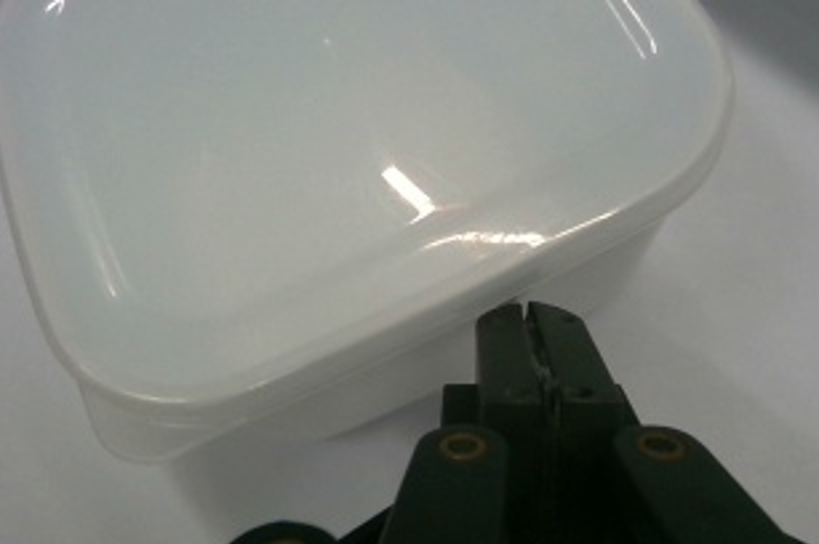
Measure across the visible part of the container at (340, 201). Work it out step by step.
Actual size ≈ 17.4 cm
Edges: (14, 230), (641, 230)
Size in the image = 641 - 14 = 627 px
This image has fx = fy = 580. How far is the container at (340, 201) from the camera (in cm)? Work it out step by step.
Distance = focal length * actual size / size in the image = 580 * 17.4 / 627 = 16.1 cm
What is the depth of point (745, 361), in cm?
14.7
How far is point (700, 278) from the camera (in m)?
0.15
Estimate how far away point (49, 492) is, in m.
0.15
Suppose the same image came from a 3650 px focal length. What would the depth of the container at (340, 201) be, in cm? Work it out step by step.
Distance = focal length * actual size / size in the image = 3650 * 17.4 / 627 = 101.3 cm
